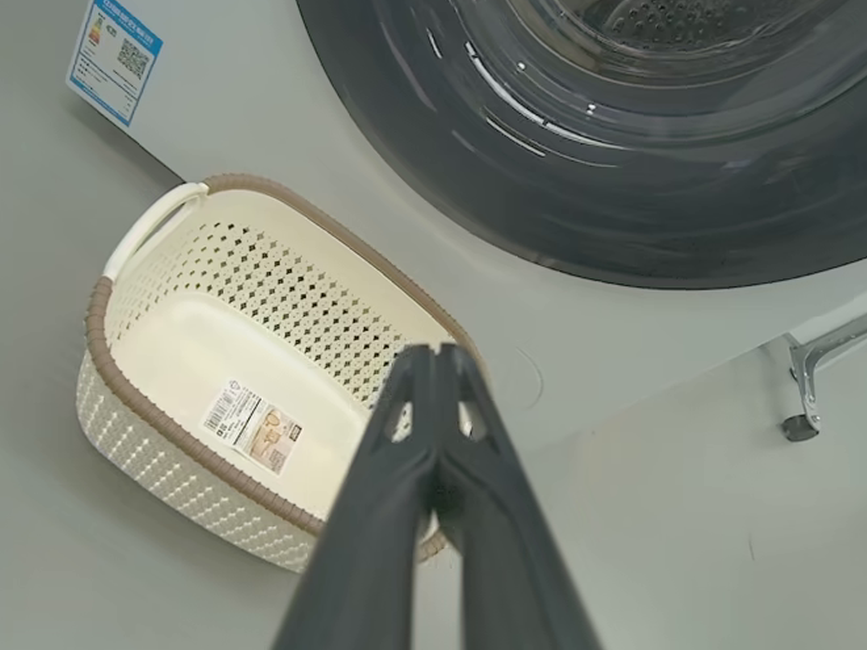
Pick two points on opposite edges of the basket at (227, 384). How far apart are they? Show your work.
Real size ≈ 24.5 cm
Endpoints: (145, 488), (349, 232)
Apparent size = √((349 - 145)² + (488 - 232)²) = 327 px
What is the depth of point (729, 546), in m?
0.896
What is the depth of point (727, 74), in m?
0.434
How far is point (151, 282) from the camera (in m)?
0.506
